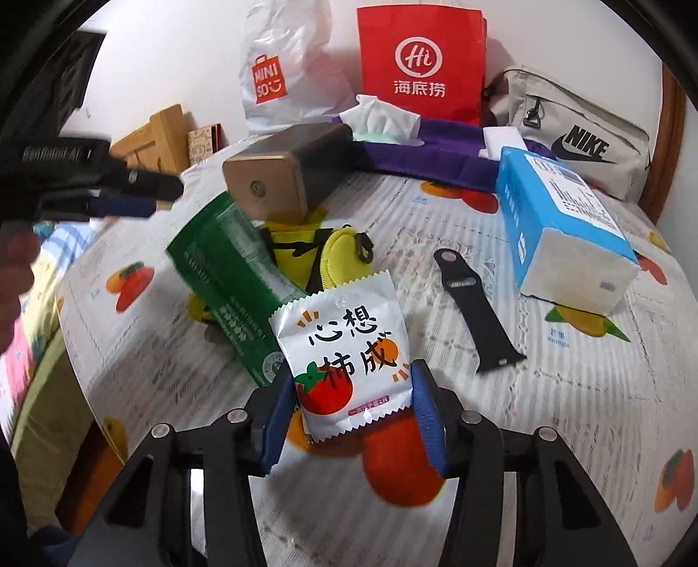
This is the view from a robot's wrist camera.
Next: pixel (344,106) or pixel (270,483), which is closer to the camera? Pixel (270,483)
Order pixel (393,397) and pixel (488,500) by distance to the camera: which is closest? Pixel (488,500)
camera to pixel (346,519) distance pls ~8.0cm
Please report the distance between the lens and pixel (432,312). ~14.8cm
Please report the distance between the lens and pixel (357,150). ~26.6cm
If you measured straight from pixel (346,519) to pixel (432,312) with a ruler, what would you get? ~11.5cm
